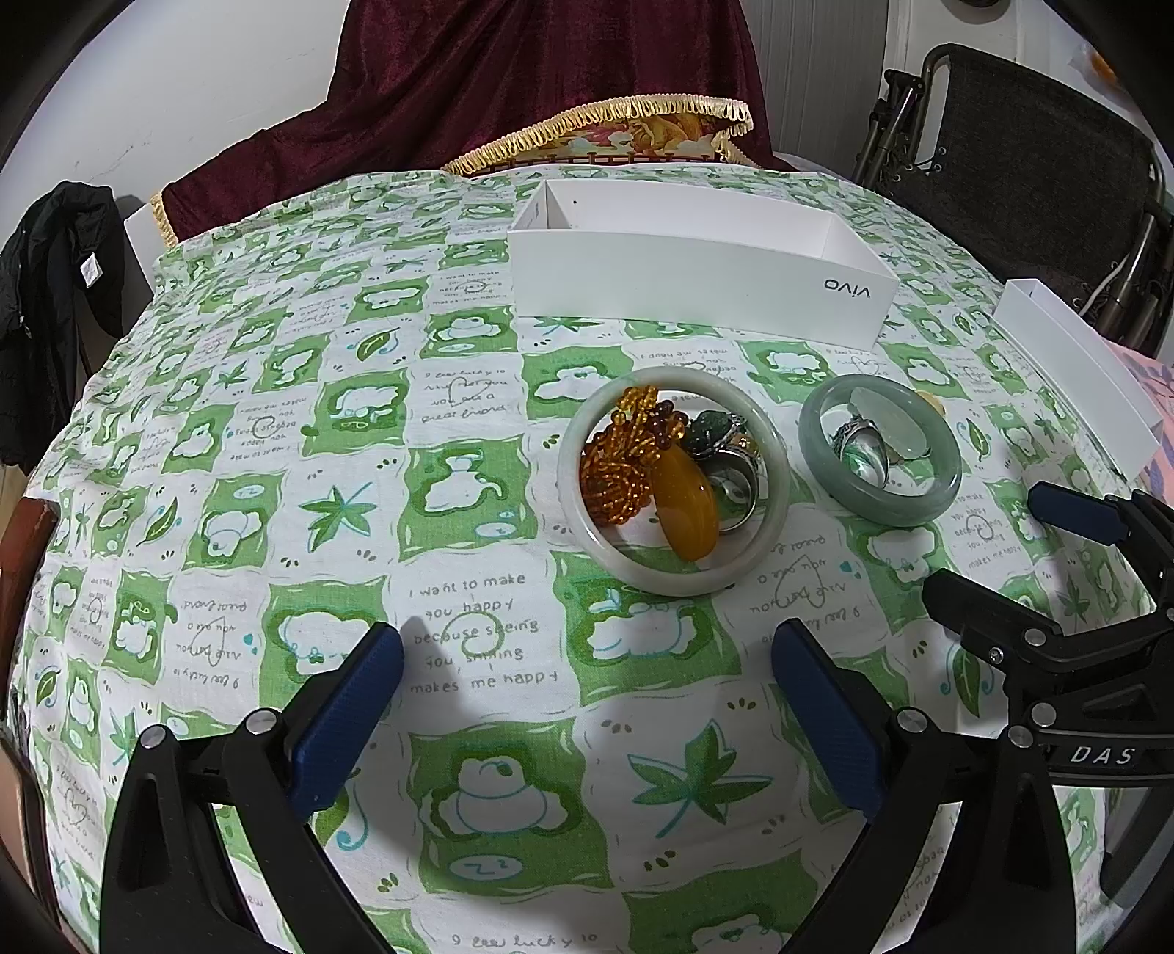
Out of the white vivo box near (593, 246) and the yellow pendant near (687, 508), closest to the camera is the yellow pendant.
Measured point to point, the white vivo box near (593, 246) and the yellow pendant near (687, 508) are 12cm apart.
